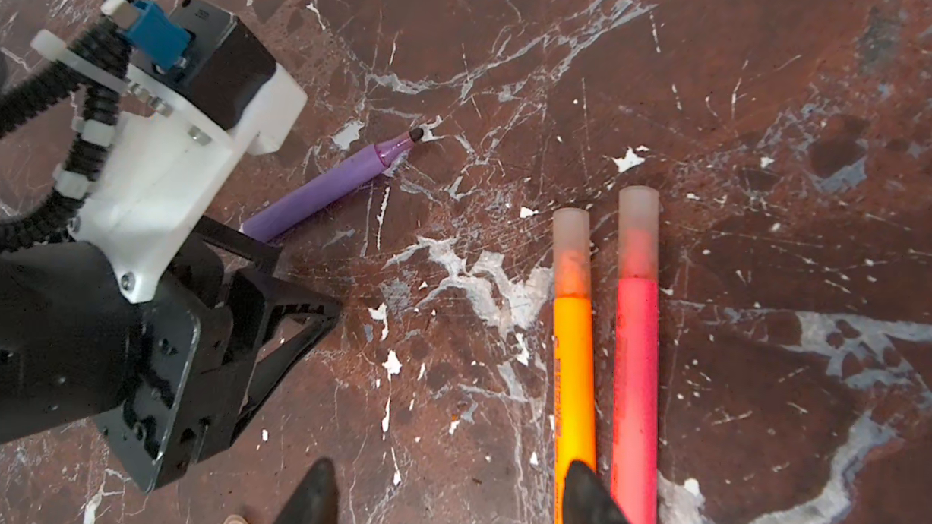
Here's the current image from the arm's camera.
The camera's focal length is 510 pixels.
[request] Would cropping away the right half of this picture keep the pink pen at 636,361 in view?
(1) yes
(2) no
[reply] (2) no
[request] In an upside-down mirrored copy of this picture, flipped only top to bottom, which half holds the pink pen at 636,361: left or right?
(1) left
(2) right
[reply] (2) right
